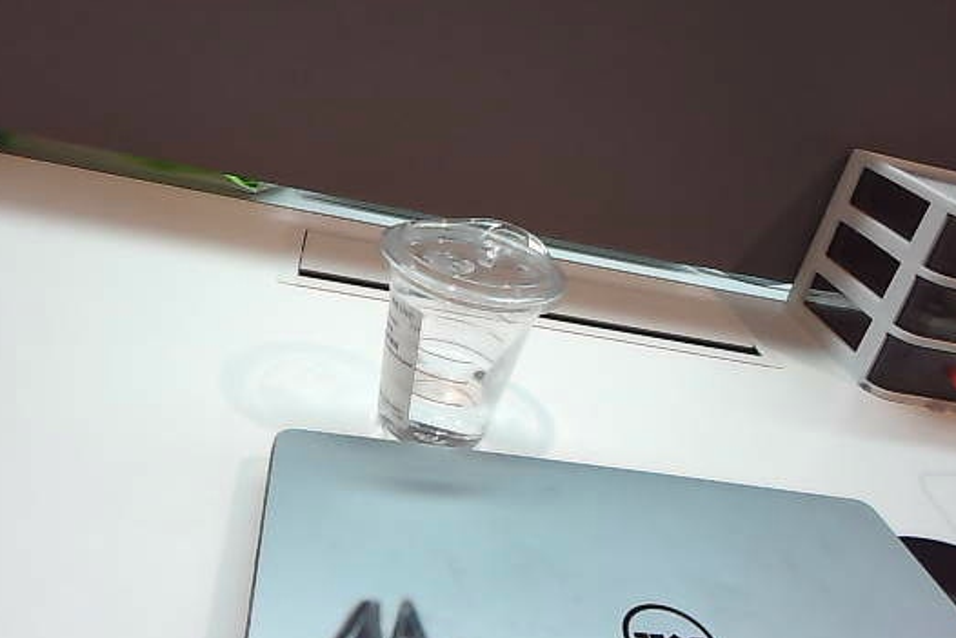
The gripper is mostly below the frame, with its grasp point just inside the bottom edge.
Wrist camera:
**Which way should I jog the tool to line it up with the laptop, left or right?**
Right

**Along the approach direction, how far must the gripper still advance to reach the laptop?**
17.5 cm

